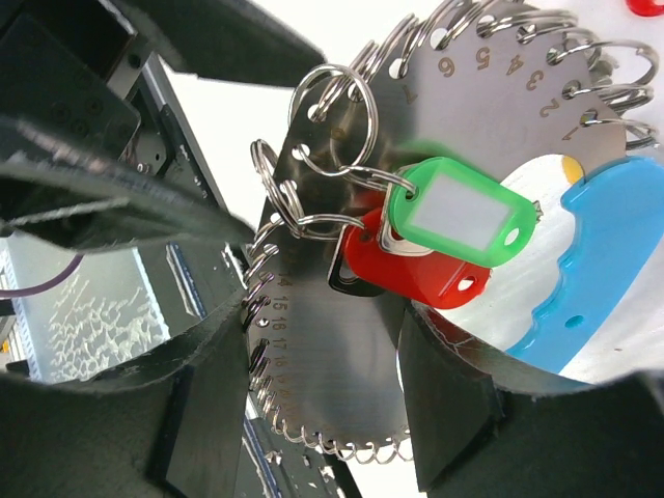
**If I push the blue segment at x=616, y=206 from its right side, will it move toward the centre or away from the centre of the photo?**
Toward the centre.

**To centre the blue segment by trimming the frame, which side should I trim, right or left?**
Left.

